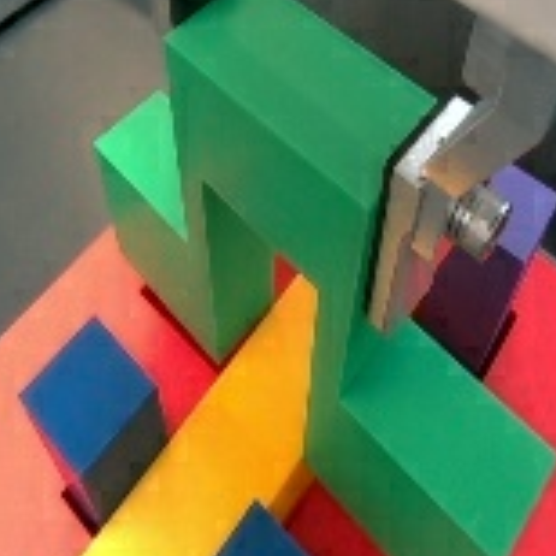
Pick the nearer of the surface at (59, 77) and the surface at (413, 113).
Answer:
the surface at (413, 113)
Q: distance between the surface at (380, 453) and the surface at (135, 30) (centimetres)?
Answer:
roughly 34.9 centimeters
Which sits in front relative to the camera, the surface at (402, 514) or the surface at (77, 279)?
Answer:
the surface at (402, 514)
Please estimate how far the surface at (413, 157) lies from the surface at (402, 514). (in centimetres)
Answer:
roughly 8.5 centimeters
